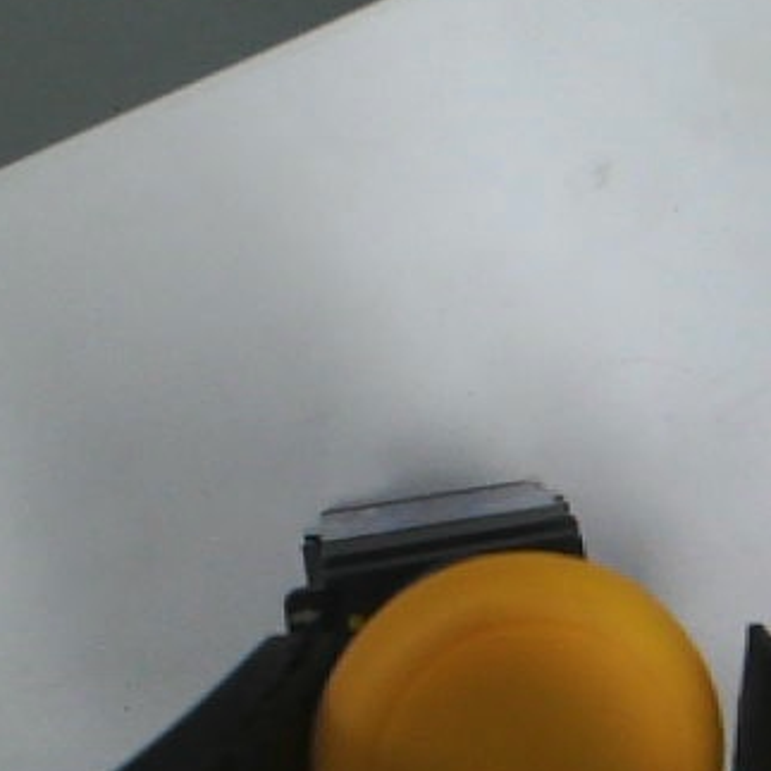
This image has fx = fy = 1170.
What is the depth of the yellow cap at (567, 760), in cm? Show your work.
Real size ≈ 3.7 cm
Edge pixels: (313, 760), (722, 760)
Size in pixels = 722 - 313 = 409 px
Depth = focal length · real size / size in pixels = 1170 · 3.7 / 409 = 10.6 cm
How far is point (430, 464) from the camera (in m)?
0.18
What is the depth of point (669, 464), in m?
0.18
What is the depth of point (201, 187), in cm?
16.8
